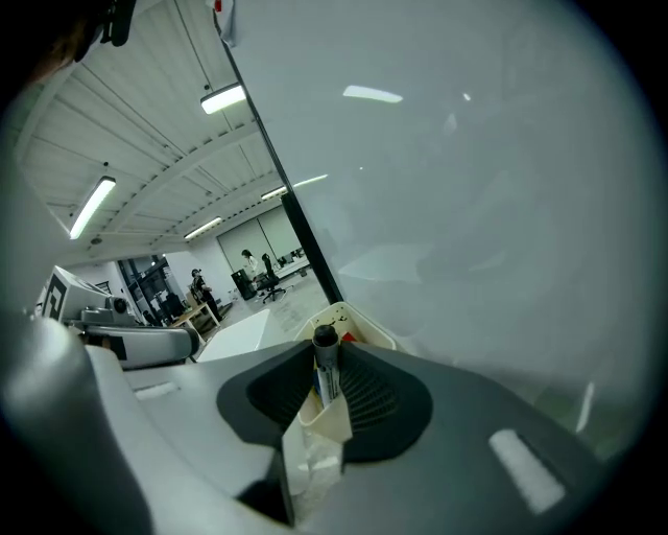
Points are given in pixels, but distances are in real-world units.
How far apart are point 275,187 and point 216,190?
1.395 meters

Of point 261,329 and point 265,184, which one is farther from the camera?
point 265,184

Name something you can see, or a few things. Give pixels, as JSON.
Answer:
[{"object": "marker", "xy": [323, 361]}]

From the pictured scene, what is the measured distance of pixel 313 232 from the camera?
0.198m

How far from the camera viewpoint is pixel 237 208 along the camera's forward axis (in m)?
3.510

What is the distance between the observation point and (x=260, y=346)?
1096 mm

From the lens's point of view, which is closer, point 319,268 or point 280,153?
point 280,153

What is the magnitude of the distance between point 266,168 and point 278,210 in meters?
1.119

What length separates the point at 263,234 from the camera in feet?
13.119

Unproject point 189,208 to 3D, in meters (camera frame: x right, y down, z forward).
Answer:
(-3.261, -1.264, 2.771)

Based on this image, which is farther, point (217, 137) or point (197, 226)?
point (197, 226)

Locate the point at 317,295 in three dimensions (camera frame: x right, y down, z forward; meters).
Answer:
(-0.269, 0.598, 2.950)

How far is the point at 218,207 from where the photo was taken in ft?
10.643

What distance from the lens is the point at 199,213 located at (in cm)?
311.9

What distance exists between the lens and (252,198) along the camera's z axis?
11.685 ft

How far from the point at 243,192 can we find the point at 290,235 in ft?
5.343

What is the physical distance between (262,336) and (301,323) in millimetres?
1087

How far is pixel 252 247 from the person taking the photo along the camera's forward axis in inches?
155.94
